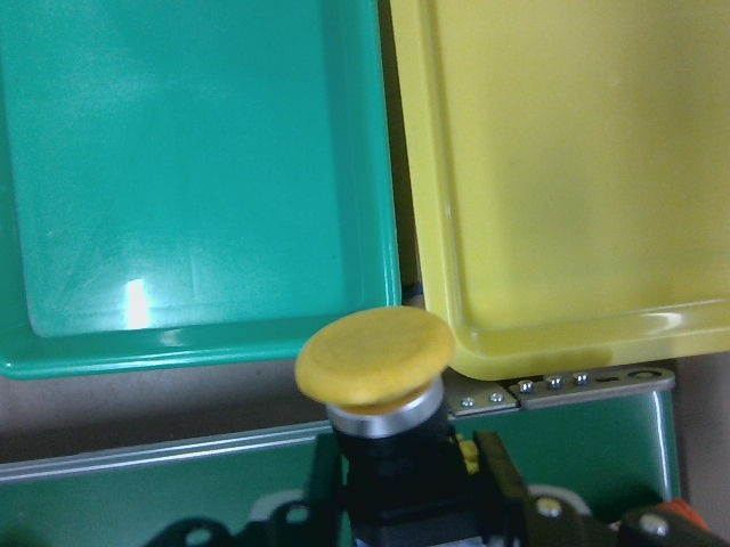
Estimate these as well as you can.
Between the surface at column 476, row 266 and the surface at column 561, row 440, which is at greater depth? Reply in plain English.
The surface at column 476, row 266 is deeper.
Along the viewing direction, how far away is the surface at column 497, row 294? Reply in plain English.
32.9 cm, roughly.
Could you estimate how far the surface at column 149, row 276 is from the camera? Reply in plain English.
Depth: 32.8 cm.
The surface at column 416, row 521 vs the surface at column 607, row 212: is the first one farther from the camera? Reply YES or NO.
NO
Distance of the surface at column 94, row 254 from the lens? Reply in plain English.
The camera is 32.7 cm from the surface at column 94, row 254.
